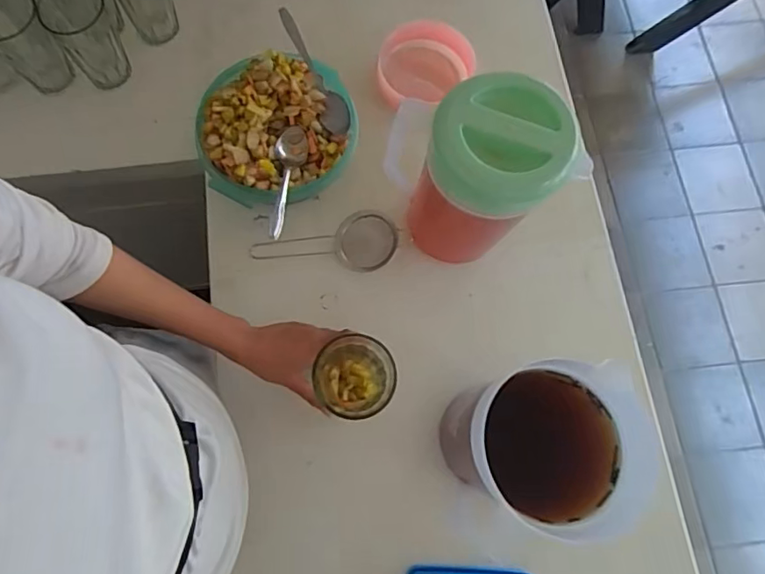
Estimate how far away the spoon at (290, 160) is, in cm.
62.4
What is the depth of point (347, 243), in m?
0.640
